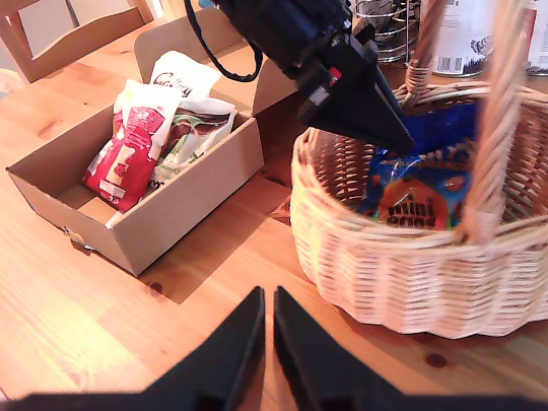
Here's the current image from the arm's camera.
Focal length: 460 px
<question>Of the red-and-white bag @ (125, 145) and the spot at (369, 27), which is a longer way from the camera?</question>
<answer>red-and-white bag @ (125, 145)</answer>
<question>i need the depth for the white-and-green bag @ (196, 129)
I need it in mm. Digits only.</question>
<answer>503</answer>
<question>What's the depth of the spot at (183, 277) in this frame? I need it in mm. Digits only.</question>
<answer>430</answer>
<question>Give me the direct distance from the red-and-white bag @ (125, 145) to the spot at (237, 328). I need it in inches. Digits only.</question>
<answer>17.6</answer>
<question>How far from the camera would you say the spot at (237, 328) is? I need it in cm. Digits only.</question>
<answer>10.3</answer>
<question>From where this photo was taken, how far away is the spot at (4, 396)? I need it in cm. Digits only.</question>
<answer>36.5</answer>
